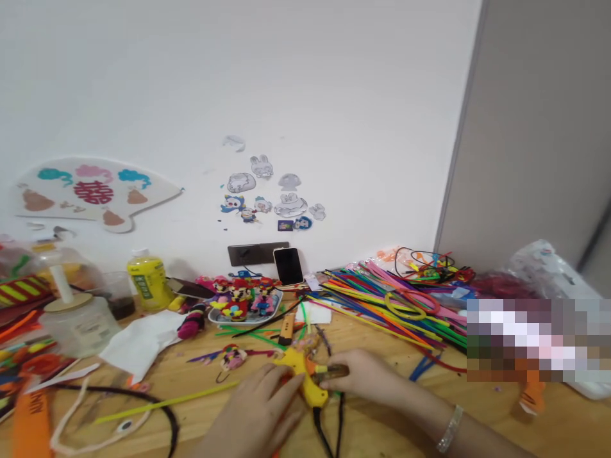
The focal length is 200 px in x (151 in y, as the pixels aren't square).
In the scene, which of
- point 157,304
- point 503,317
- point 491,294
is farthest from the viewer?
point 157,304

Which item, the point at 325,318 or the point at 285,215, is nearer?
the point at 325,318

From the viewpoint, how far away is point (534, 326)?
0.335 m

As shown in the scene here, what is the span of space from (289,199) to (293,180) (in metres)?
0.070

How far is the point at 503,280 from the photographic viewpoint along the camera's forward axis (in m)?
0.431

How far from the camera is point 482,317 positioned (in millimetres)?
403

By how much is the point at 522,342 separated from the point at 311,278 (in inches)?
19.08

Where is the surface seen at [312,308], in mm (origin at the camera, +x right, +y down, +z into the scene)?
(19, 249, 485)

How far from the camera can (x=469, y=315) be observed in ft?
1.386

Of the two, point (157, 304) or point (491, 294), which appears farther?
point (157, 304)

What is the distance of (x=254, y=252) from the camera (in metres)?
0.609

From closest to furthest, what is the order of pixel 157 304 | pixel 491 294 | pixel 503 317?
pixel 503 317, pixel 491 294, pixel 157 304

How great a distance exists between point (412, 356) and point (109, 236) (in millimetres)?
754

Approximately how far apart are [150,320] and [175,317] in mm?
46

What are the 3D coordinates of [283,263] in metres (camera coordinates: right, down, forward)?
(-0.061, 0.134, 0.606)

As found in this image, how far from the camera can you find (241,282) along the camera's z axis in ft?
1.475

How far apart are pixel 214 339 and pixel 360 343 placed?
0.290 m

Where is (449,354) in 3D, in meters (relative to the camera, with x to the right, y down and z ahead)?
(0.256, 0.297, 0.343)

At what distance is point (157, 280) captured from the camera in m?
0.531

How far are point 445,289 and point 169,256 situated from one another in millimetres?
745

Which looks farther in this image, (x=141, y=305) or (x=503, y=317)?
(x=141, y=305)

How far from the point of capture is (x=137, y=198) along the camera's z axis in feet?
1.727

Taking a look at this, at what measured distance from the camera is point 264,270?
67.0cm
